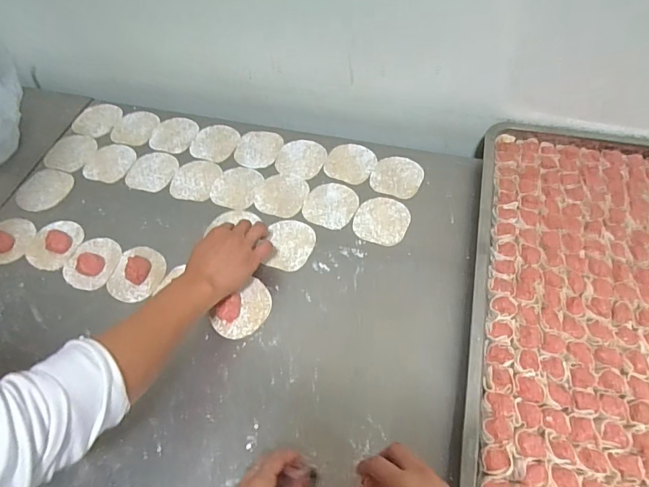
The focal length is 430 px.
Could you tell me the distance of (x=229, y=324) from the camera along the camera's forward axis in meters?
0.565

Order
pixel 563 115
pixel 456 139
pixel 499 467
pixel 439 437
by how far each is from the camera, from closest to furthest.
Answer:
pixel 499 467
pixel 439 437
pixel 563 115
pixel 456 139

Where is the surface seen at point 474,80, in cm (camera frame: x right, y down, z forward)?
(22.8, -24.7, 65.2)

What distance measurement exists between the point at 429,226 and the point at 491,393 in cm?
25.2

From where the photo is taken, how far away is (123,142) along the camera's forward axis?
0.752 m

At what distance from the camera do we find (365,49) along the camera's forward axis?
66.4 centimetres

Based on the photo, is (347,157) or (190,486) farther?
(347,157)

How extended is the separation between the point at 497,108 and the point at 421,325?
0.369m

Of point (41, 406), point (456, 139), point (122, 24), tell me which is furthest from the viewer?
point (122, 24)

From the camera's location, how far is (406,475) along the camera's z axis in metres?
0.377

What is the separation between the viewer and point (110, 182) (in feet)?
2.309

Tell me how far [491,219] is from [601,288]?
159 millimetres

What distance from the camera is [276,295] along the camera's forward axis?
589mm

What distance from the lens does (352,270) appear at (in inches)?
23.65

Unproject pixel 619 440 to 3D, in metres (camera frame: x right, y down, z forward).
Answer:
(0.306, 0.204, 0.445)

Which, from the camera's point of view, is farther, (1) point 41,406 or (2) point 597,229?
(2) point 597,229

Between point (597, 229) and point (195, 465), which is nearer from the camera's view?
point (195, 465)

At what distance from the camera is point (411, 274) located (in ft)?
1.944

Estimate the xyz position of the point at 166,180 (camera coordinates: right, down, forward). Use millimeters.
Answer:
(-260, -104, 708)

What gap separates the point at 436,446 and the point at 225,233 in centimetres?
35.7

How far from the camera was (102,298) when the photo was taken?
23.82 inches

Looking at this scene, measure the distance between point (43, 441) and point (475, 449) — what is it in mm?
379

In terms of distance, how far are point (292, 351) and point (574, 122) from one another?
1.763 feet
